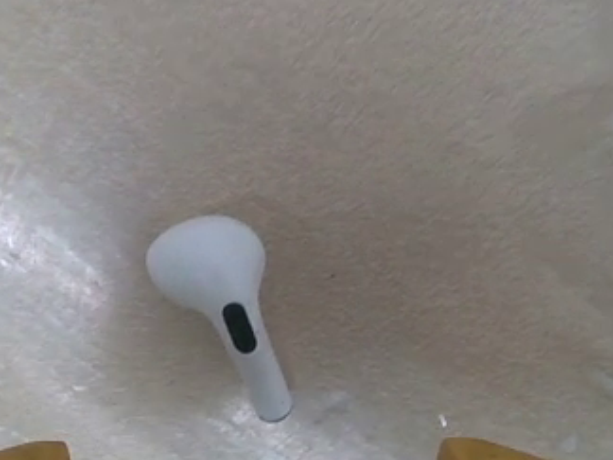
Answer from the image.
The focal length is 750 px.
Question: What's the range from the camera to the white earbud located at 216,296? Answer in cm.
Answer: 10.0

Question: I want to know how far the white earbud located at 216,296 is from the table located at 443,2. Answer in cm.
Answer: 5.0

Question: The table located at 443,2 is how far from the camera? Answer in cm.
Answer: 10.1

